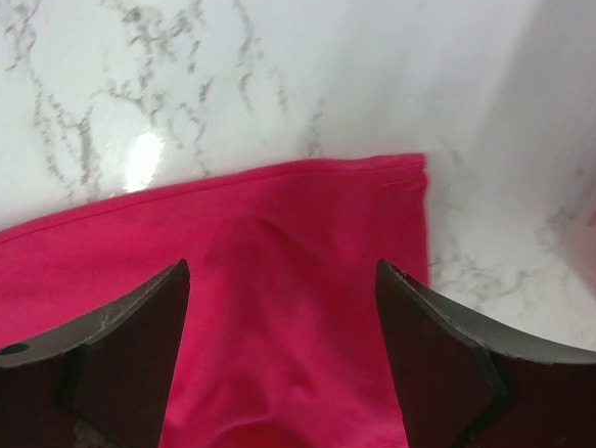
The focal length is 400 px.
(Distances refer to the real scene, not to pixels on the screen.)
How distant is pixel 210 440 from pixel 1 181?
0.146 metres

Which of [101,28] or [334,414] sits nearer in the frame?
[101,28]

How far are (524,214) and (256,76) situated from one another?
12.3cm

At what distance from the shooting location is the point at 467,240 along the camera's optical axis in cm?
16.9

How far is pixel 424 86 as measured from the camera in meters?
0.156

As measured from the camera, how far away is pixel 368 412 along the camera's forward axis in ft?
0.580

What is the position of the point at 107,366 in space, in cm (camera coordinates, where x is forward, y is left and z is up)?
(8.2, 3.9, -3.0)

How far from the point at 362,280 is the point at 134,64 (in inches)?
5.02

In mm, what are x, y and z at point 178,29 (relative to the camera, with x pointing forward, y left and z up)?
(153, 47, 76)

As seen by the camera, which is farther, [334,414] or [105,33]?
[334,414]

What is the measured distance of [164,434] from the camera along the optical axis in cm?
18.0

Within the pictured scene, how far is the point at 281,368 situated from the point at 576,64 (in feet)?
0.557

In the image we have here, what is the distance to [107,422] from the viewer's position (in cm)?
8.2

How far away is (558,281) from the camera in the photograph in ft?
0.564

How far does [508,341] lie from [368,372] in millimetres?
105

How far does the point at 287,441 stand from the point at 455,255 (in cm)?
11.1

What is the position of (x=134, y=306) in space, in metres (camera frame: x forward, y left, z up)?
(0.101, 0.042, -0.021)

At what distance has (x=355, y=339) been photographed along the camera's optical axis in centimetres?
17.3

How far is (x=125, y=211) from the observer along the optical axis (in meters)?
0.165

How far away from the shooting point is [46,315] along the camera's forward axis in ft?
0.564
